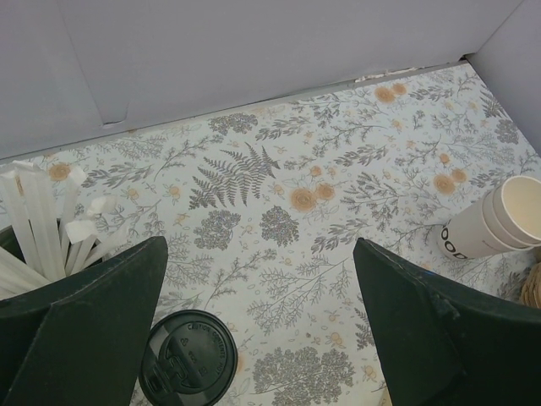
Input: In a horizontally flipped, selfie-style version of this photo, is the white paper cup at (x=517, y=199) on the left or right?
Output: left
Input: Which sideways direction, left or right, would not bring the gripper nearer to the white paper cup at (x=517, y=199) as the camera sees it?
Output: left
